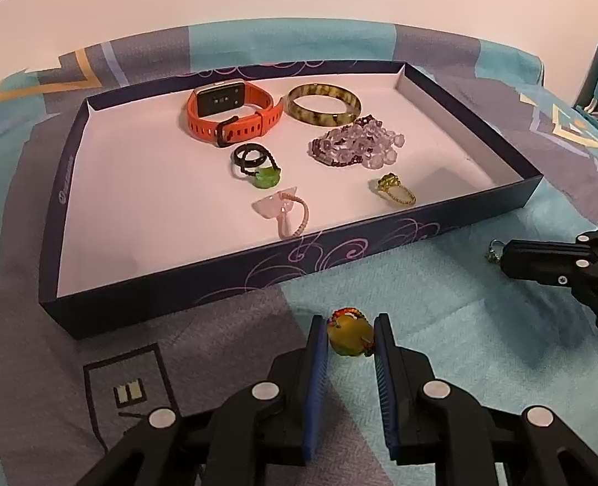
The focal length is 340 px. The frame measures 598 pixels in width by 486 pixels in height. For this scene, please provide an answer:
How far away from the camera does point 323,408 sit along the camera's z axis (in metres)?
0.124

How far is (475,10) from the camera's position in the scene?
1.236 ft

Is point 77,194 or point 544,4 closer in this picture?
point 77,194

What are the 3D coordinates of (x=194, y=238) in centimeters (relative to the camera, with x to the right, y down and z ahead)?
(-5.5, -0.2, 17.2)

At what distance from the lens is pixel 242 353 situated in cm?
13.7

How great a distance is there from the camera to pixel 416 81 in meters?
0.287

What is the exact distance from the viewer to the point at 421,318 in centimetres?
15.3

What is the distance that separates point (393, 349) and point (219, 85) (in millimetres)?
225

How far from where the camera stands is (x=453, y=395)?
0.232ft

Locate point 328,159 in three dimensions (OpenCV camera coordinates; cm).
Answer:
(1.8, -5.4, 21.7)

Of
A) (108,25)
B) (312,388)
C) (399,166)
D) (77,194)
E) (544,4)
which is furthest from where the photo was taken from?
(544,4)

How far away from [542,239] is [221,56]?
0.342m

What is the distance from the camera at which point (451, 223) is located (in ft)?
0.593

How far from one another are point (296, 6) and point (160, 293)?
0.346m

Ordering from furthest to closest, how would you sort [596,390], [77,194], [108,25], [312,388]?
1. [108,25]
2. [77,194]
3. [596,390]
4. [312,388]

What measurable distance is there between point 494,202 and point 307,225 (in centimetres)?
11.6

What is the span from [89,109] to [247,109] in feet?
0.431

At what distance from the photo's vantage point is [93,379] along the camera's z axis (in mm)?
120

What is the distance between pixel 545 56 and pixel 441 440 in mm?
766

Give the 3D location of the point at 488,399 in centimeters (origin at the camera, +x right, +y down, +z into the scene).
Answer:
(8.3, 7.3, 12.5)

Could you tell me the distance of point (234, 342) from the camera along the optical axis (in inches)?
5.53

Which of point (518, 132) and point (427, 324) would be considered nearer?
point (427, 324)
